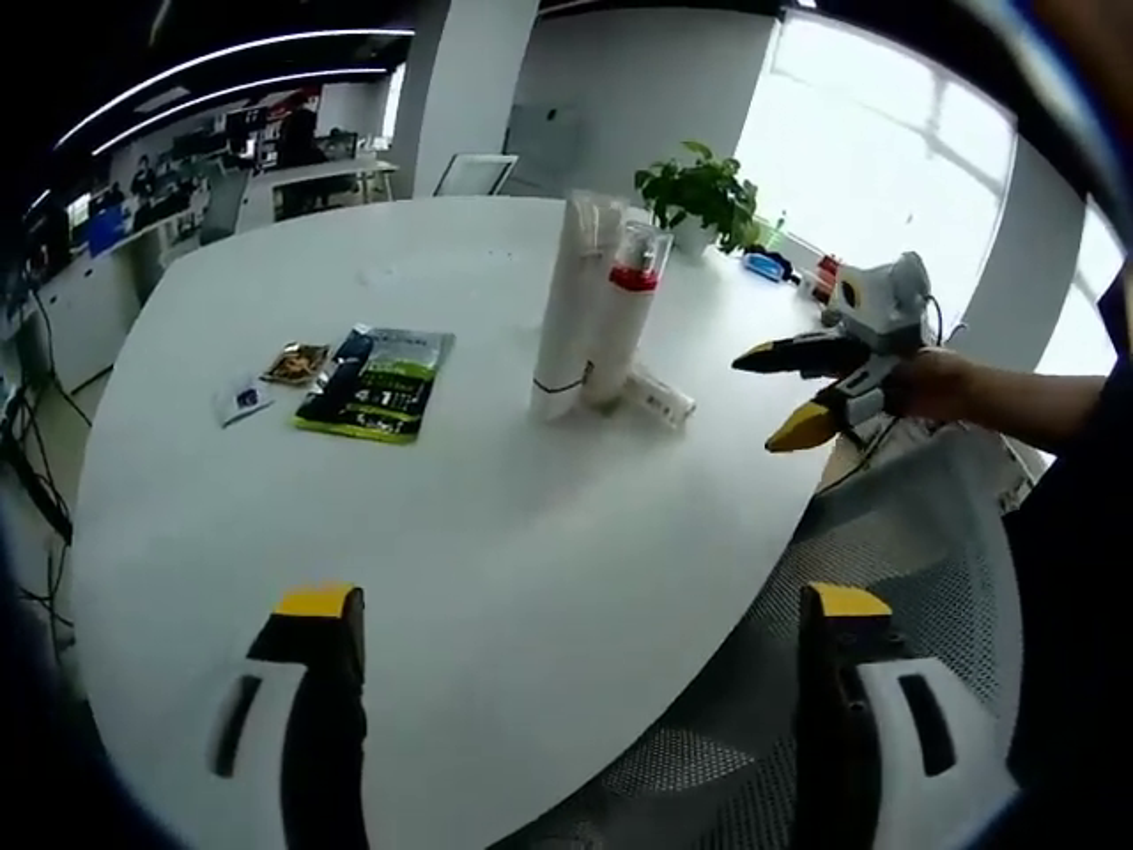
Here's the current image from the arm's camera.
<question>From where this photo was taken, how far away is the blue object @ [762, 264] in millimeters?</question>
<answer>Approximately 1100 millimetres</answer>
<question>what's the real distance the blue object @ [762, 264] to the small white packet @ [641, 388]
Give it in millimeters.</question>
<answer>Approximately 1086 millimetres</answer>
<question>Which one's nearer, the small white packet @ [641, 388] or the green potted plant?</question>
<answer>The small white packet</answer>
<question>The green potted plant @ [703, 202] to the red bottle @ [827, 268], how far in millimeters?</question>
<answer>Approximately 691 millimetres</answer>
